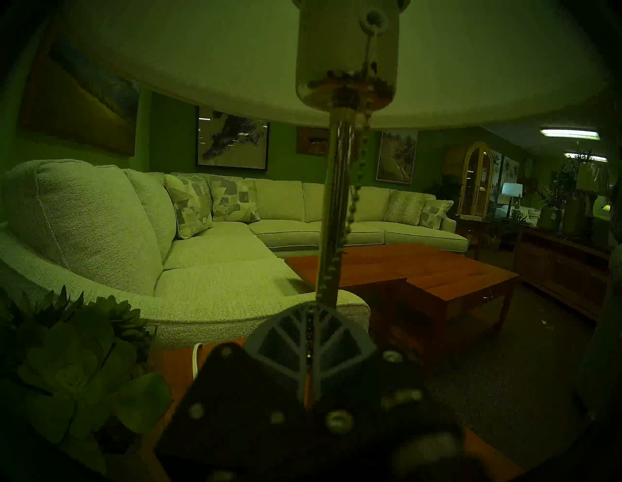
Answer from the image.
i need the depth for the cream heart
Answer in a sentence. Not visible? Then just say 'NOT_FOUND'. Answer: NOT_FOUND
State how much farther from the camera the point at (525, 139) is than the chrome stem at (336, 201). Answer in a sentence. Not visible? Then just say 'NOT_FOUND'. Answer: Depth difference is 4.09 meters.
